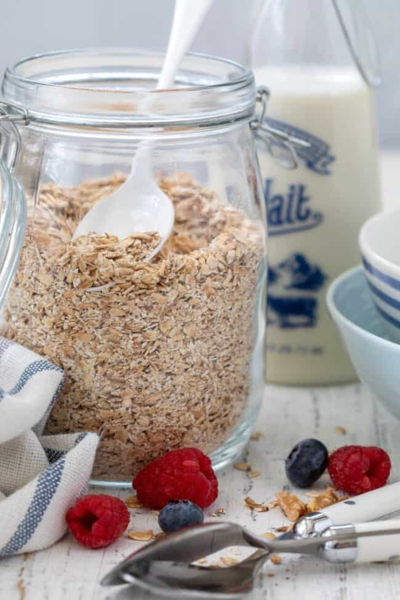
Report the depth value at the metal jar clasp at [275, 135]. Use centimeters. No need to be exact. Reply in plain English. The metal jar clasp at [275, 135] lies at roughly 50 cm from the camera.
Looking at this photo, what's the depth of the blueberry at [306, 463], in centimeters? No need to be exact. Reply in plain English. The distance from the camera to the blueberry at [306, 463] is 46 cm.
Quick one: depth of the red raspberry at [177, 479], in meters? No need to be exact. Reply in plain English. Looking through the camera, the red raspberry at [177, 479] is about 0.43 m away.
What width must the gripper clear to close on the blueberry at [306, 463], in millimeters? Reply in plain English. The real width of the blueberry at [306, 463] is roughly 17 mm.
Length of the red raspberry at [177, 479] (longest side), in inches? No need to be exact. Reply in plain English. In the real world, the longest dimension of the red raspberry at [177, 479] is about 1 in.
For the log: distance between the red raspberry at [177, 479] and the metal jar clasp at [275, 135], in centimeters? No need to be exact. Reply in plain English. Going straight from the red raspberry at [177, 479] to the metal jar clasp at [275, 135] covers 14 cm.
